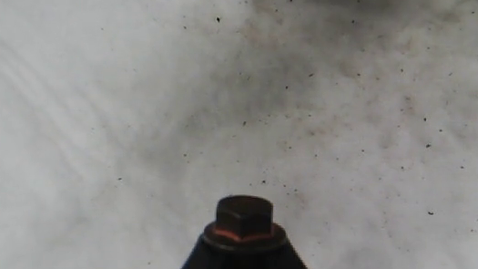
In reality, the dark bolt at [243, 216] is 1.3 centimetres wide.
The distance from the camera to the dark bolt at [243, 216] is 10.2 centimetres.
